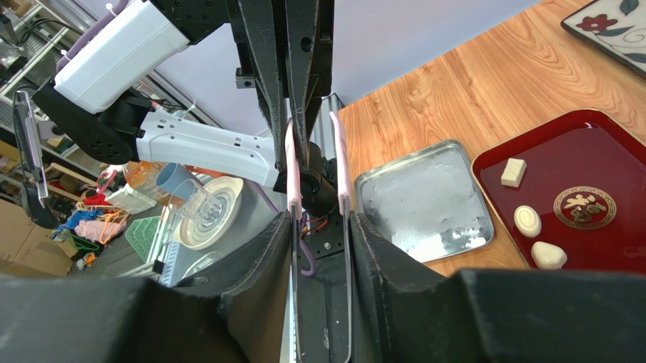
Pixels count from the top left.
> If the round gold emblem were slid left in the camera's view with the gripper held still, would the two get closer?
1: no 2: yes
2
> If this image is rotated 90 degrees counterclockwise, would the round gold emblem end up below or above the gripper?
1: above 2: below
1
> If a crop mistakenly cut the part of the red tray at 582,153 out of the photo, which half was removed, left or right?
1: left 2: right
2
